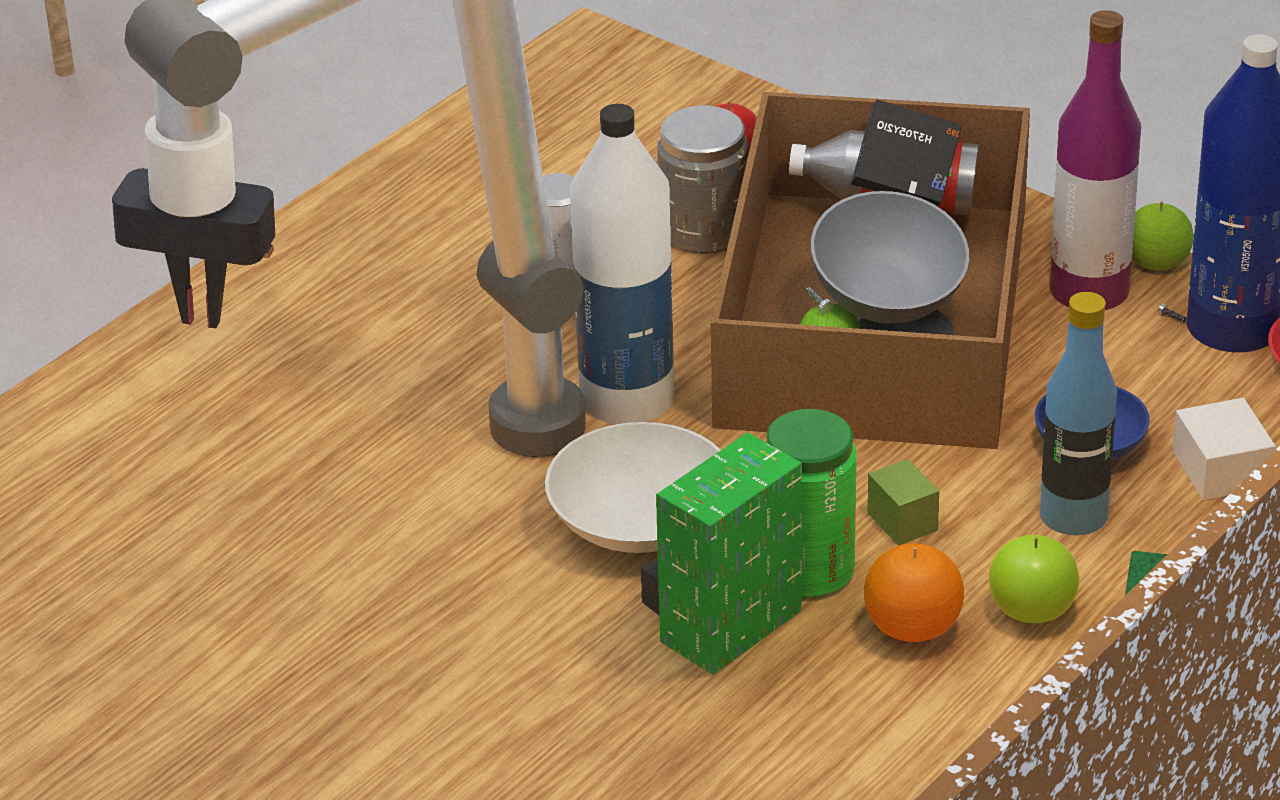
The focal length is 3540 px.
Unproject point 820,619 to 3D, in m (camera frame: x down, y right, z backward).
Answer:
(0.187, 0.154, -3.023)

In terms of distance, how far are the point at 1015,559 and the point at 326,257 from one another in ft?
2.737

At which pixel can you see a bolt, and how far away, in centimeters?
(822, 303), 325.0 centimeters

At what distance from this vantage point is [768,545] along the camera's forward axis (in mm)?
2948

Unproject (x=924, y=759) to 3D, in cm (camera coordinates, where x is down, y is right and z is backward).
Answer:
(29.3, 23.1, -288.4)

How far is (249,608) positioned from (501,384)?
0.340 metres

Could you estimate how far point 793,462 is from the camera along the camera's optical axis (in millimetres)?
2932

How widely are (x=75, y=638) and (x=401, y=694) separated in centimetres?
29.4

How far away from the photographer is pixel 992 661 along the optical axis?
9.763 feet

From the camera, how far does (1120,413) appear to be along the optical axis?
321.2 centimetres

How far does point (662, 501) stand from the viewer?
2.903 metres

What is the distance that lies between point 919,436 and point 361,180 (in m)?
0.692

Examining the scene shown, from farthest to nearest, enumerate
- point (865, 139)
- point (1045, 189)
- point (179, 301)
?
point (1045, 189) > point (865, 139) > point (179, 301)

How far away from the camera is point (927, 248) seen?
10.883ft

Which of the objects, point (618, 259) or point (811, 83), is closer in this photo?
point (618, 259)

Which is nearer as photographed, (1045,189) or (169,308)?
(169,308)

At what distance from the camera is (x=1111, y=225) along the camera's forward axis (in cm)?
330.1

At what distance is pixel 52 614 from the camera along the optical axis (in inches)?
120.23

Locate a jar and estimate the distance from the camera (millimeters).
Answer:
(822,494), 2971 millimeters
